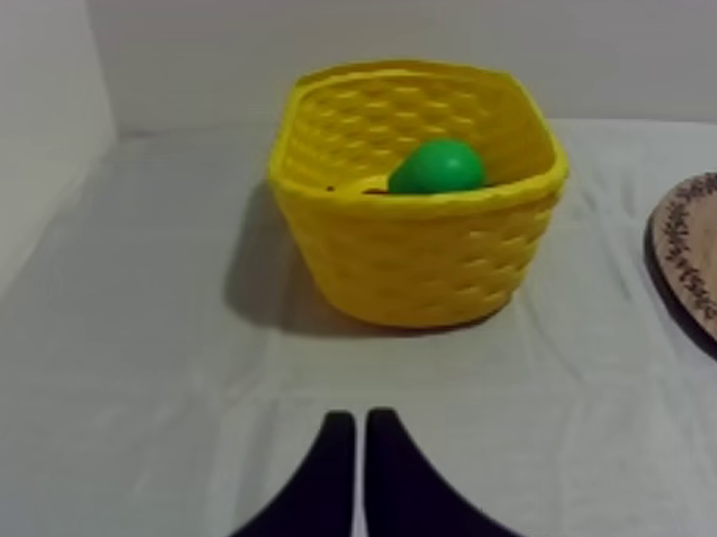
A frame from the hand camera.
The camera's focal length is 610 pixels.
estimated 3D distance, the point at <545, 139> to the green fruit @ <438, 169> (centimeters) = 9.6
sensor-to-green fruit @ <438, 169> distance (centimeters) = 45.4
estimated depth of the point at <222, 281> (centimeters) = 45.6
